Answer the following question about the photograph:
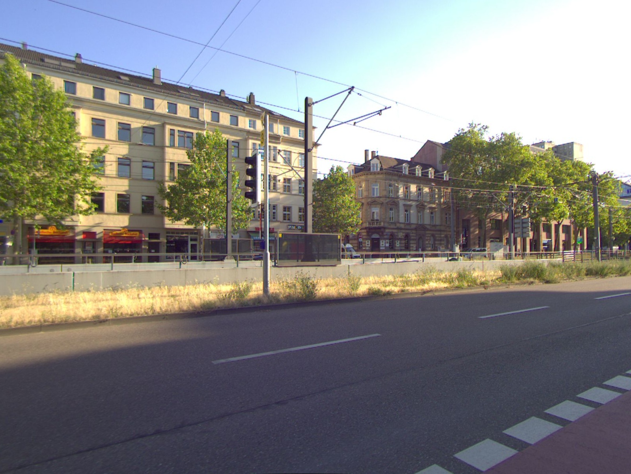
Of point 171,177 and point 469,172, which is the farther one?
point 469,172

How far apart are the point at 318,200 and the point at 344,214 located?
133 inches

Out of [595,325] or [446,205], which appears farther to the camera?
[446,205]

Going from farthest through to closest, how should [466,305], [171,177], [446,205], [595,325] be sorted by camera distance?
[446,205]
[171,177]
[466,305]
[595,325]

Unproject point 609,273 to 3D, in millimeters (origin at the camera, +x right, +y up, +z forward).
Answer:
(15089, -1830, 20249)

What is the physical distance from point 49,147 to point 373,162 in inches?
1791

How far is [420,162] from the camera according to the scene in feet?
245

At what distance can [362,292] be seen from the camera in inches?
421

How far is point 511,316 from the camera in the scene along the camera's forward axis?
811cm

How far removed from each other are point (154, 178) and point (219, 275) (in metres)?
30.2

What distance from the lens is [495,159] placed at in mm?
57119

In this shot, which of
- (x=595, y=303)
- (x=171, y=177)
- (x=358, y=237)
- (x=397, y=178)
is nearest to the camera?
(x=595, y=303)

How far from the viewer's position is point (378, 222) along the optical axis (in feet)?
195

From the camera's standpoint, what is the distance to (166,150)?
129 ft

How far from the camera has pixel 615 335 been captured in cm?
664

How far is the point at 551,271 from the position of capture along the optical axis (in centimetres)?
1786

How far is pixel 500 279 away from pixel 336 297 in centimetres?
825

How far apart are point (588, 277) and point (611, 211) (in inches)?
2200

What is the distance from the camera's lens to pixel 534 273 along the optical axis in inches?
657

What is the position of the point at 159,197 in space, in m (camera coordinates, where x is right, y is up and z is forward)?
(-16.04, 3.87, 39.70)

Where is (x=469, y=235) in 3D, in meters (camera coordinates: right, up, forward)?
(29.01, 0.21, 73.61)

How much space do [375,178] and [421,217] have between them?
1142 centimetres
